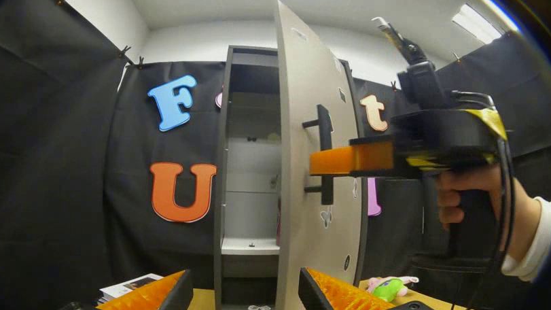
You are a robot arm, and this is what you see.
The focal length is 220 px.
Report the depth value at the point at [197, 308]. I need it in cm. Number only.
55.4

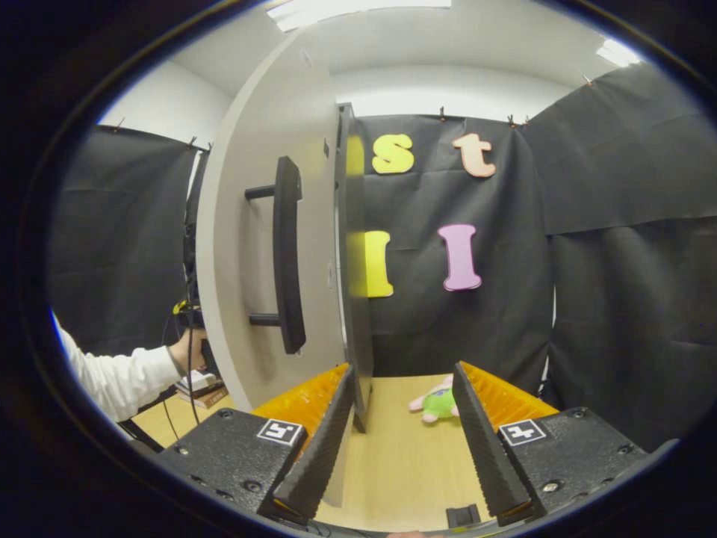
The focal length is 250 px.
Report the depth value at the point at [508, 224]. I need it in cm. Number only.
42.7

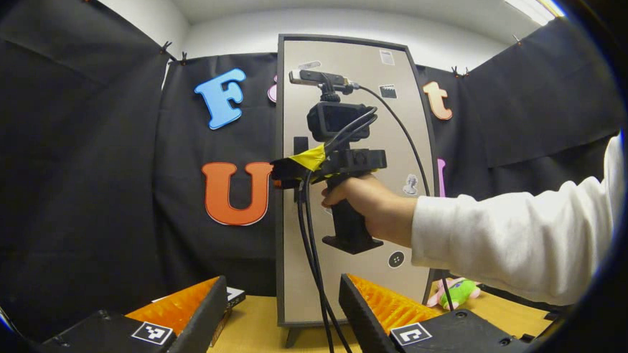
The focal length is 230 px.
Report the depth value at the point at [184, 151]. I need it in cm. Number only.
88.6

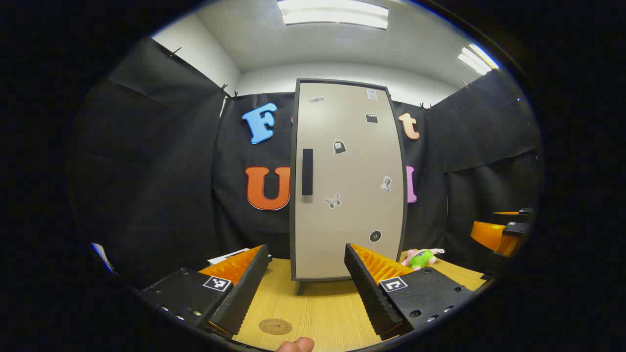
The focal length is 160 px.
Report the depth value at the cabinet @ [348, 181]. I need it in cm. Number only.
46.9

